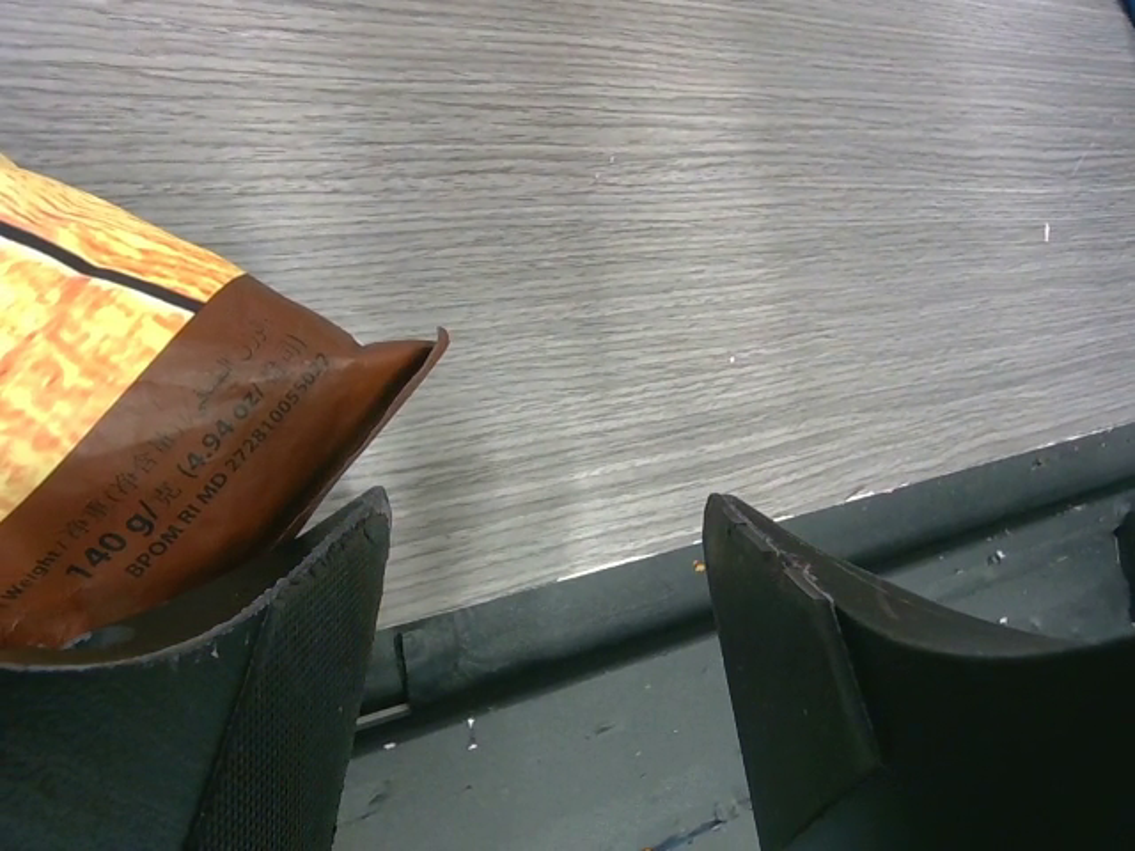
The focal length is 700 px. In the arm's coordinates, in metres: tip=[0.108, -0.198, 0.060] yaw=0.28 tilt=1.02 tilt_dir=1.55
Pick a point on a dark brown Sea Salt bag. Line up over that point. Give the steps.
Dark brown Sea Salt bag: pixel (183, 408)
Where the gripper would land: (476, 505)
Gap right in the image ≈ -0.070 m
Gap up in the image ≈ 0.017 m
Image right, in the arm's axes = (cos(yaw), sin(yaw)) = (cos(0.28), sin(0.28)) = (0.961, 0.276)
Image up, in the arm's axes = (-sin(yaw), cos(yaw)) = (-0.276, 0.961)
Move = gap right × image right + gap up × image up = -0.070 × (0.961, 0.276) + 0.017 × (-0.276, 0.961) = (-0.072, -0.003) m
Target = tip + move = (0.108, -0.198) + (-0.072, -0.003) = (0.036, -0.201) m
Length of the move = √((-0.072)² + (-0.003)²) = 0.072 m
Lined up already (within 0.02 m)? 0.072 ≥ 0.02, so no
